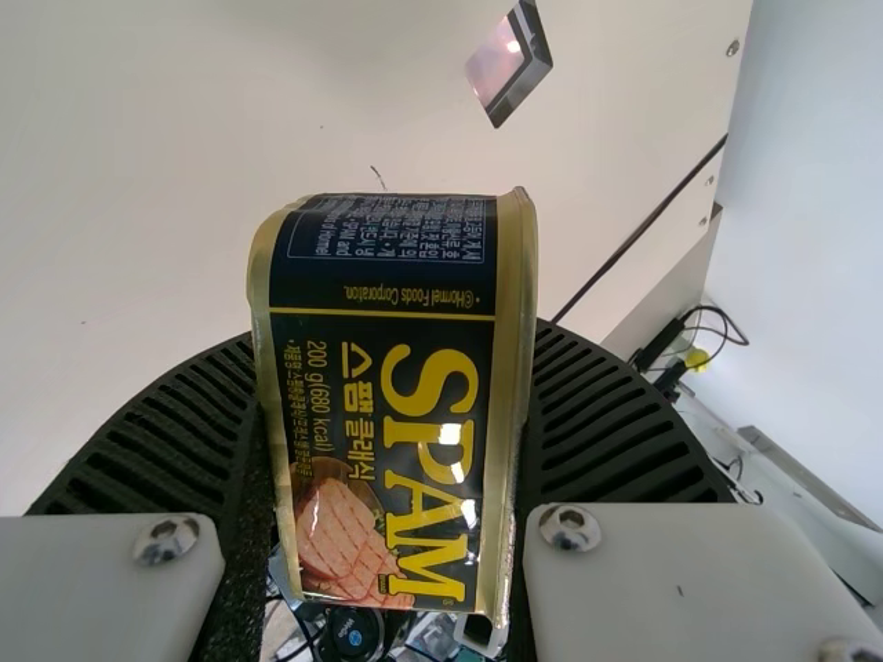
Prompt: Let's figure out how wide the can is.
Response: approximately 4.5cm

Prompt: Tell me how far into the scene the can sits, measured from the camera.
Response: approximately 9.7cm

Prompt: The can length?
Response: approximately 8.7cm

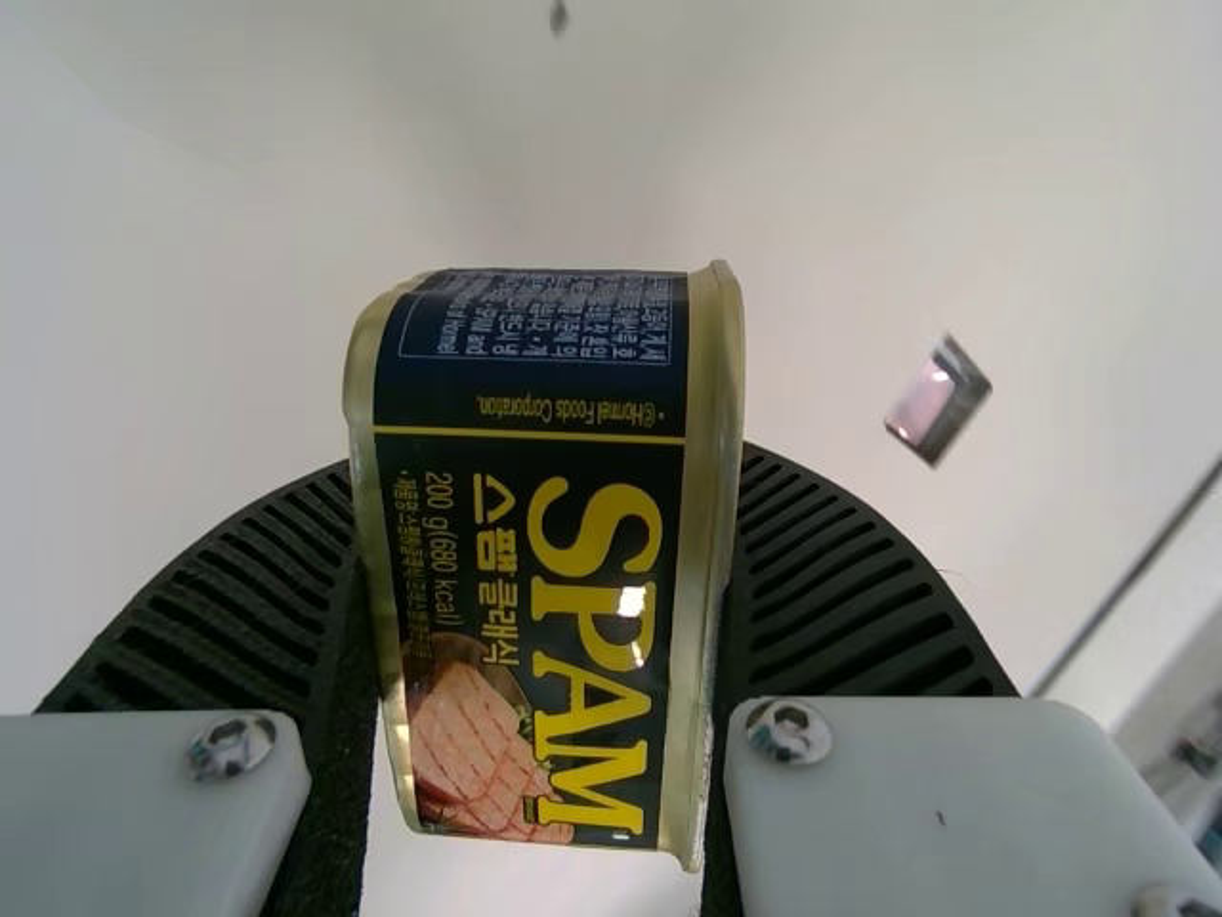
Prompt: Let's figure out how wide the dark label is.
Response: approximately 3.6cm

Prompt: Tell me how far into the scene the dark label sits, measured from the camera.
Response: approximately 9.1cm

Prompt: The dark label length?
Response: approximately 8.5cm

